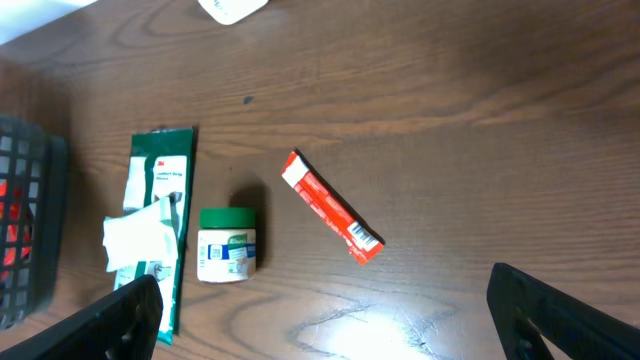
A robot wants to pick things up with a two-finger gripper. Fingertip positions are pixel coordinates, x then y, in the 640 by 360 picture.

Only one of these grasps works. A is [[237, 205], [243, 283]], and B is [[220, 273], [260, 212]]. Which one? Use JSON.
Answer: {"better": "A", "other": "finger_hits_object"}

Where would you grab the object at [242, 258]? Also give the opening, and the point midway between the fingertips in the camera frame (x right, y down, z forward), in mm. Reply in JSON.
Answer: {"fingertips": [[235, 205], [237, 283]], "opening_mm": 90, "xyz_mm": [-94, 76, 380]}

